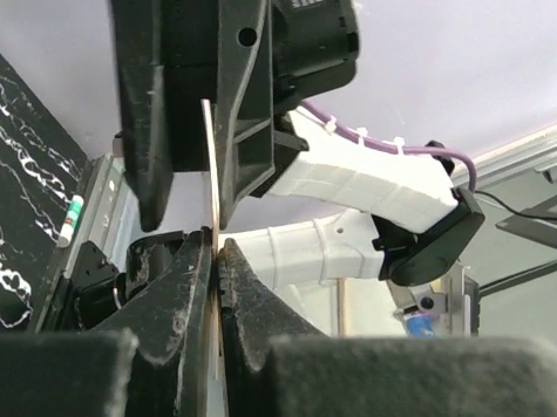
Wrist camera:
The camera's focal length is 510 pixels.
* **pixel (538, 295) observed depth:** 123.8 in
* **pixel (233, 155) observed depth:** 7.7 in
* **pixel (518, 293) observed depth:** 125.4 in
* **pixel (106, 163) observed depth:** 29.4 in
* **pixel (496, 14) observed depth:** 27.0 in
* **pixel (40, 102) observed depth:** 25.2 in
